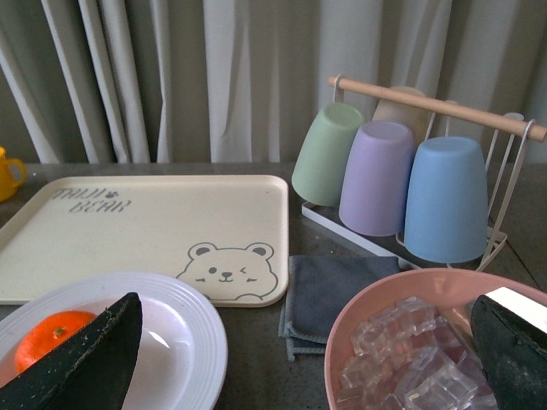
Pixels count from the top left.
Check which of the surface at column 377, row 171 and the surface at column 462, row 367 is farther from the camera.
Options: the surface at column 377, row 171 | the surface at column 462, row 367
the surface at column 377, row 171
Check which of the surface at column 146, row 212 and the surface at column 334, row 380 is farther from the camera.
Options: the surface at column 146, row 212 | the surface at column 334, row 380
the surface at column 146, row 212
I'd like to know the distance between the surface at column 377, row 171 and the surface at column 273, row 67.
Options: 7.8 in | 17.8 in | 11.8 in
11.8 in
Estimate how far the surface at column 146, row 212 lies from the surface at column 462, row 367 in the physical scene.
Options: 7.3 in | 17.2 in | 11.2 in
17.2 in
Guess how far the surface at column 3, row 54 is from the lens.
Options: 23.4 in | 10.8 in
23.4 in
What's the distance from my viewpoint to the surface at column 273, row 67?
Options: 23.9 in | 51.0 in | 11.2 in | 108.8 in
23.9 in
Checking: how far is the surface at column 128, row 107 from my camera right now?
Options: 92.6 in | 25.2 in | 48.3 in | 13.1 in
25.2 in
